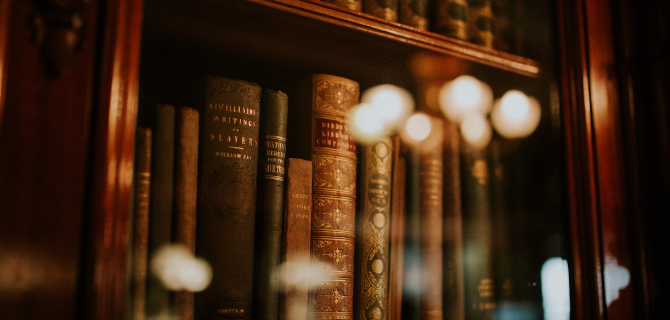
Looking at this photo, what's the depth of the brown leather book at pixel (x=160, y=200)? I need it in centimetres. Round it.
Depth: 79 centimeters.

Before I go further, how long is the brown leather book at pixel (x=160, y=200)? I need it in centimetres. Round it.
That's around 19 centimeters.

